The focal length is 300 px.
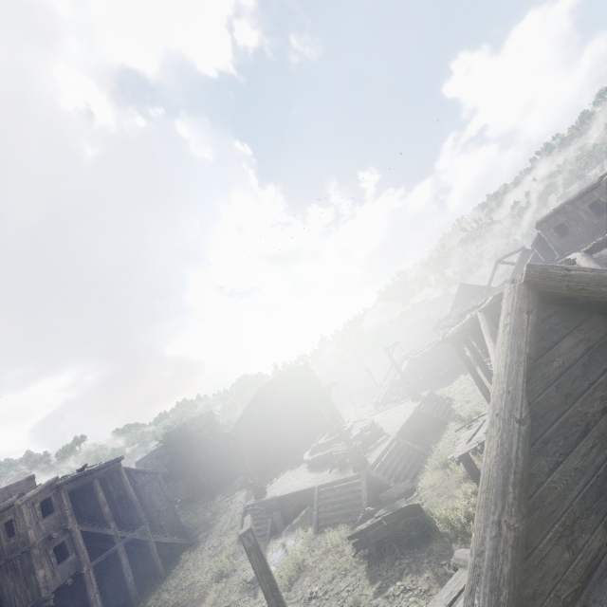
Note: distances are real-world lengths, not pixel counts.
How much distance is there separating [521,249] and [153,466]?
235 feet

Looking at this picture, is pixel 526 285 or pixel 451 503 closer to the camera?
pixel 526 285

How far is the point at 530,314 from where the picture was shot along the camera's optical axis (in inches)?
171

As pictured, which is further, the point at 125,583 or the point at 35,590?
the point at 125,583

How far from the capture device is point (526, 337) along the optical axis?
13.6 ft

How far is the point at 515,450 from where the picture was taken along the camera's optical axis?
3.45 m

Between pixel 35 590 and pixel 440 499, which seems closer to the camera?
pixel 440 499

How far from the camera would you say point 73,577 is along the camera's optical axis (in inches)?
741

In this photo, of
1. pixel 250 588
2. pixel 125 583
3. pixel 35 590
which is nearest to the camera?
pixel 250 588

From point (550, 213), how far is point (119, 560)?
40.6 m

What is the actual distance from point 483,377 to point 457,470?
578 inches

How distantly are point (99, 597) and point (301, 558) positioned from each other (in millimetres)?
14688

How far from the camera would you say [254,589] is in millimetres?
14109

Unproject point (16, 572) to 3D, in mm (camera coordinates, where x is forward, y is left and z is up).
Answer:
(17656, 16691, -15642)

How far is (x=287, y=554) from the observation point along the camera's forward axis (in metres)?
15.5

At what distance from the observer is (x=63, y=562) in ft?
60.3

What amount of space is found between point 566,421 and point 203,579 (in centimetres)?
2271

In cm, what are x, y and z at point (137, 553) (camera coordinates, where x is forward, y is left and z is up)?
(2389, 1310, -1967)

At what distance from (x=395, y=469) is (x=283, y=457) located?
28352mm

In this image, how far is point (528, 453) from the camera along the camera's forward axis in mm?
3482

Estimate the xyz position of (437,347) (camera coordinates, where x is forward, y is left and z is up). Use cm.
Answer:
(3594, -1589, -522)

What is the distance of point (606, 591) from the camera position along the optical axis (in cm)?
316

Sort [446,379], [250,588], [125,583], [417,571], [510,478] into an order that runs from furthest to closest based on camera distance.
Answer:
[446,379], [125,583], [250,588], [417,571], [510,478]
